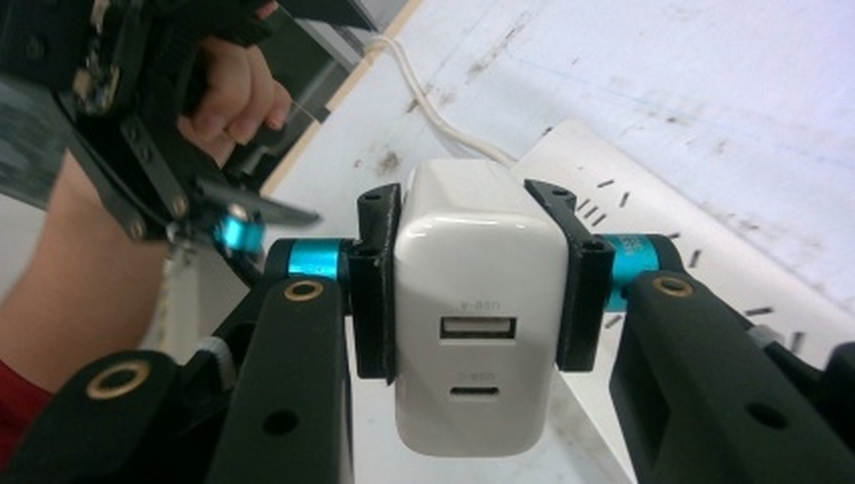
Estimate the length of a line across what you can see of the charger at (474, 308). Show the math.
Actual span: about 3.2 cm
Endpoints: (395, 307), (560, 310)
Span in the image = sqrt((560 - 395)^2 + (310 - 307)^2) = 165 px
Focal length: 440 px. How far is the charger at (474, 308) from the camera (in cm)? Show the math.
Distance from the camera = focal length * actual span / span in the image = 440 * 3.2 / 165 = 8.5 cm
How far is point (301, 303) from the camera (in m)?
0.073
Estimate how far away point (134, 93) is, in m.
0.171
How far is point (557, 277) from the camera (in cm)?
8.2
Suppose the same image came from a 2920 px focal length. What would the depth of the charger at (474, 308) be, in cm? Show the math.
Distance from the camera = focal length * actual span / span in the image = 2920 * 3.2 / 165 = 56.6 cm
